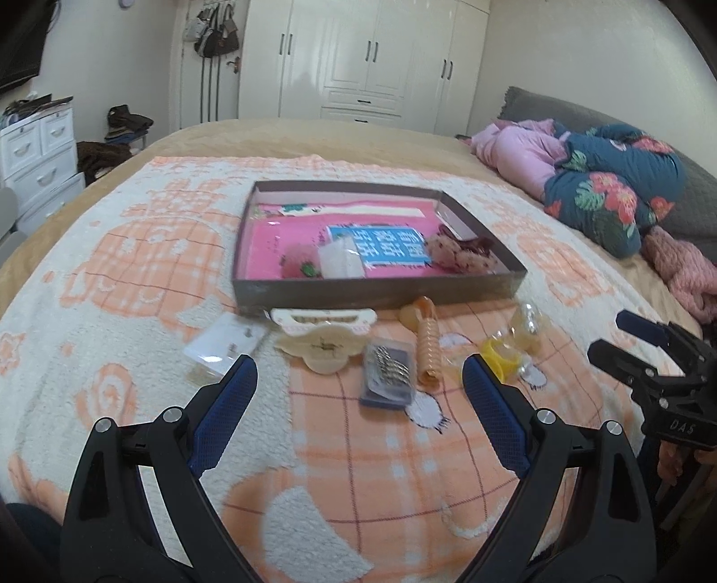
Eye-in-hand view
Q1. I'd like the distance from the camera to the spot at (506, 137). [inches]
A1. about 32.2in

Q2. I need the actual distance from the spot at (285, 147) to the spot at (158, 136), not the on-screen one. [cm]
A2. about 272.8cm

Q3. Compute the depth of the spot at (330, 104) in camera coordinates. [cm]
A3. about 220.2cm

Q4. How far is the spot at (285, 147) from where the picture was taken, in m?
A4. about 0.699m

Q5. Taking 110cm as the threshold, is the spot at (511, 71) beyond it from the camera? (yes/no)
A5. yes

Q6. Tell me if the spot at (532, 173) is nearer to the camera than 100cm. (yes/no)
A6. yes

